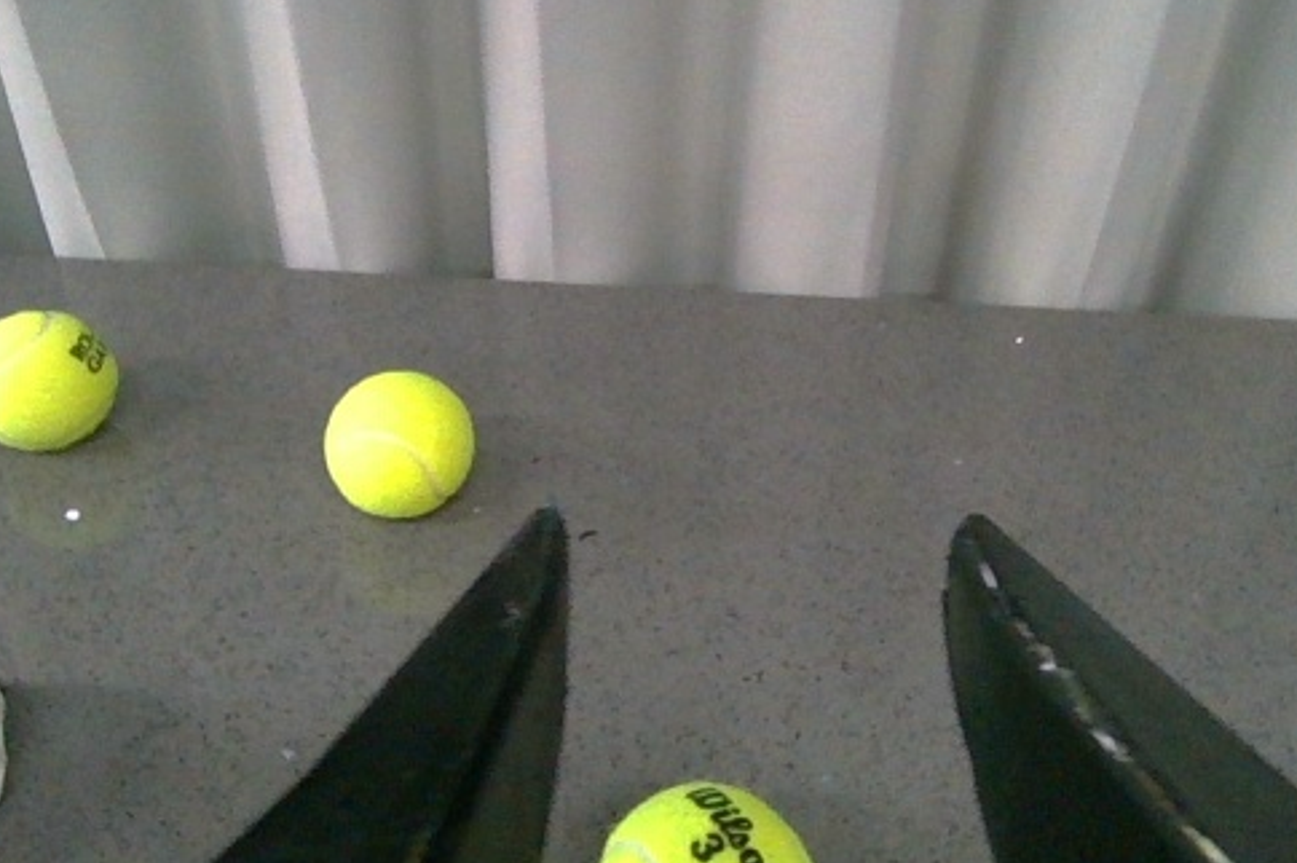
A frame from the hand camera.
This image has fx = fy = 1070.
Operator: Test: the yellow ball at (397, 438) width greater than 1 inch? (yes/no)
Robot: yes
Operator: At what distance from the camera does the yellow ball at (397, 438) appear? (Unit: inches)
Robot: 18.6 inches
